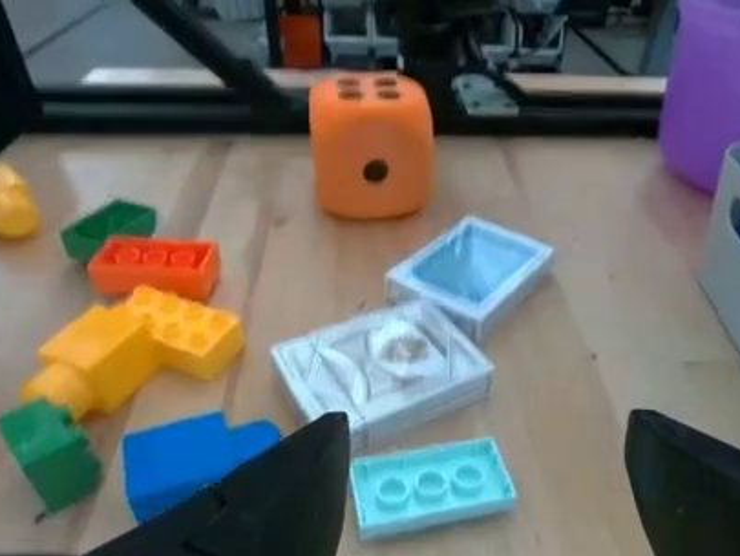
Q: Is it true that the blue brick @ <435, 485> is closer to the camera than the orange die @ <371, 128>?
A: yes
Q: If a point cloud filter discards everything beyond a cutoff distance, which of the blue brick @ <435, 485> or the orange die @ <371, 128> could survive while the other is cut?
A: the blue brick
